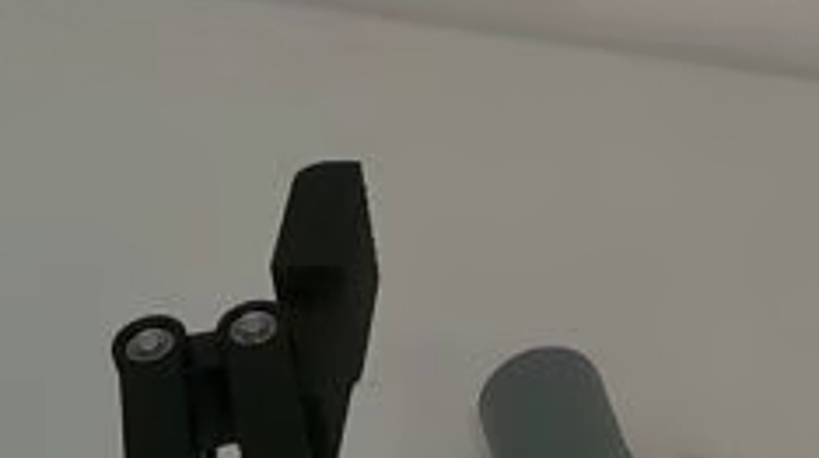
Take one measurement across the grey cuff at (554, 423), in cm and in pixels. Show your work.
Physical span ≈ 2.6 cm
Endpoints: (485, 437), (612, 413)
Span in pixels = sqrt((612 - 485)^2 + (437 - 413)^2) = 129 px
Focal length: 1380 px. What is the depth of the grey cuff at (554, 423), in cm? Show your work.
Distance from the camera = focal length * physical span / span in pixels = 1380 * 2.6 / 129 = 27.8 cm
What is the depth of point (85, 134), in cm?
39.0
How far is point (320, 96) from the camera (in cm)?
41.1
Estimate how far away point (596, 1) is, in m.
0.46
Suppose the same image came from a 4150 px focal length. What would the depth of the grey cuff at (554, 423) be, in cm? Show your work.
Distance from the camera = focal length * physical span / span in pixels = 4150 * 2.6 / 129 = 83.6 cm
